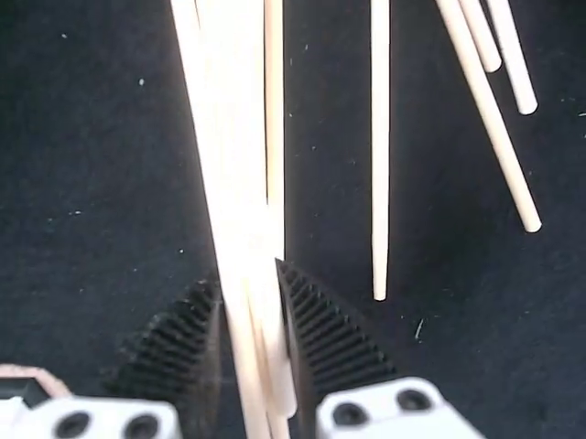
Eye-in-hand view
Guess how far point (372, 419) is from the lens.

73 mm

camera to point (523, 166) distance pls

163 mm

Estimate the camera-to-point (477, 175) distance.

160 mm

